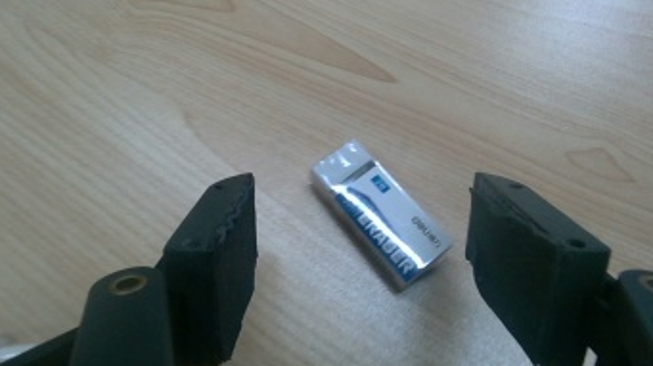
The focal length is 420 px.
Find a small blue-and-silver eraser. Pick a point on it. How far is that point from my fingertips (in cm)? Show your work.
Where the fingertips would meet: pixel (359, 204), depth: about 11.2 cm
Small blue-and-silver eraser: pixel (382, 211), depth: about 11.7 cm
Forward = object depth - fingertip depth = 11.7 - 11.2 = 0.5 cm
Right of the fingertips: about 0.7 cm
Down from the fingertips: about 0.2 cm
Straight-line distance = sqrt(forward^2 + right^2 + down^2) = sqrt(0.5^2 + 0.7^2 + 0.2^2) = 0.9 cm
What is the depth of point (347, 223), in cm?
12.3
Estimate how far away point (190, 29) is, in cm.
16.3
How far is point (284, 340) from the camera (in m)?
0.11
